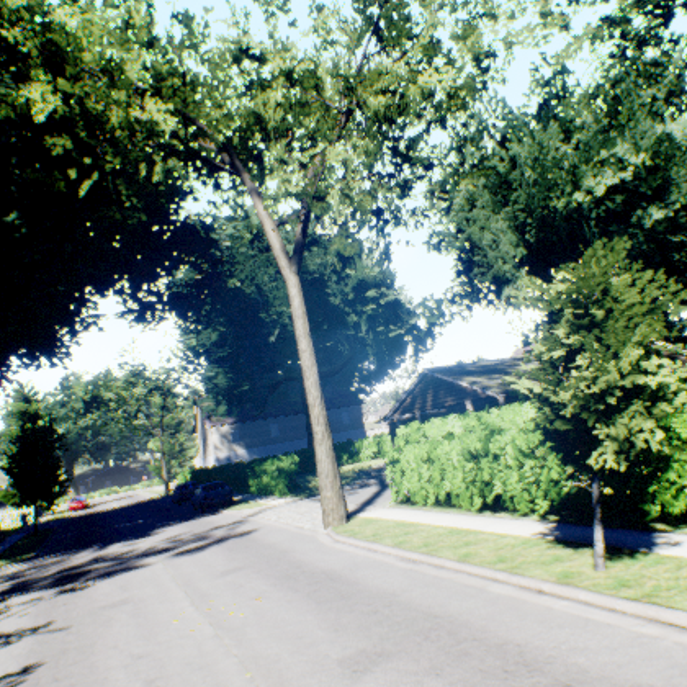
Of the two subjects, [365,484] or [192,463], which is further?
[192,463]

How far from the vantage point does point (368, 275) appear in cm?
4928

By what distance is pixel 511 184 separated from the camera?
126 feet

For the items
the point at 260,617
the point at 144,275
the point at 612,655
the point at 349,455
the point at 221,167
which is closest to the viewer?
the point at 612,655

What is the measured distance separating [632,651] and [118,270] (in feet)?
121

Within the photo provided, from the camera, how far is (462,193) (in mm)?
39993

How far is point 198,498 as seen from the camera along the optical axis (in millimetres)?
31849

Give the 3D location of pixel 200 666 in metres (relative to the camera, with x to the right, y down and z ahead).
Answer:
(-2.11, 4.81, 7.72)

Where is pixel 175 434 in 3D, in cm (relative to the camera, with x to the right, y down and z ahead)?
(-2487, 1377, 7978)

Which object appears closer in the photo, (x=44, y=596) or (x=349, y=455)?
(x=44, y=596)

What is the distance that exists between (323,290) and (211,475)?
69.0ft

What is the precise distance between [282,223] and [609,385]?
15956mm

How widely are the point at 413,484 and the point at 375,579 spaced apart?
302 inches

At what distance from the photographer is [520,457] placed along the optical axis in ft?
43.9

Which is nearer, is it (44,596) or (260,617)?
(260,617)

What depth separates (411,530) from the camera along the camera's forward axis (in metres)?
14.0

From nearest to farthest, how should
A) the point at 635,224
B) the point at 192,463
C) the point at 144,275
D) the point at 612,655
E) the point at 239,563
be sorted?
the point at 612,655, the point at 239,563, the point at 635,224, the point at 144,275, the point at 192,463

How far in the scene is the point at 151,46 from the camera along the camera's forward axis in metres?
18.4

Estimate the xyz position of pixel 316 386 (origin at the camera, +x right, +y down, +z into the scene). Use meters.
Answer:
(-0.88, 1.53, 18.13)

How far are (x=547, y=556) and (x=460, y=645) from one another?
11.4 feet

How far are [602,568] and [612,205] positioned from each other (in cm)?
2637

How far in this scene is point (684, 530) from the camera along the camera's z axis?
9167 mm

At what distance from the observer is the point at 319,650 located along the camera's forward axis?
7.41 meters
